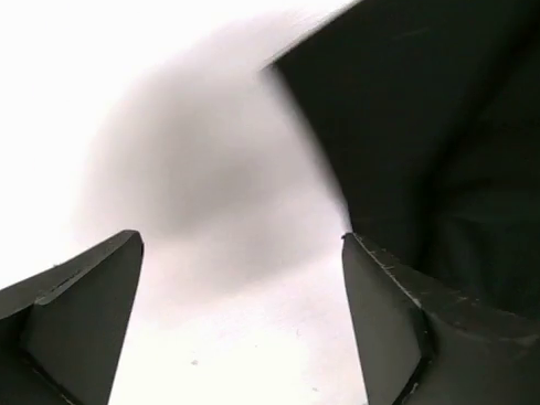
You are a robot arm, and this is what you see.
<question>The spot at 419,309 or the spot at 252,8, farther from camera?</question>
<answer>The spot at 252,8</answer>
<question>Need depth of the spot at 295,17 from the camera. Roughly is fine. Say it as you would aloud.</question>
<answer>Twenty-one centimetres</answer>
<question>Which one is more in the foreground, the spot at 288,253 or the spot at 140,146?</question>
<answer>The spot at 140,146</answer>
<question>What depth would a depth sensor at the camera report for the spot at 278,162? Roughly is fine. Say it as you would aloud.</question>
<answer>Twenty-five centimetres</answer>
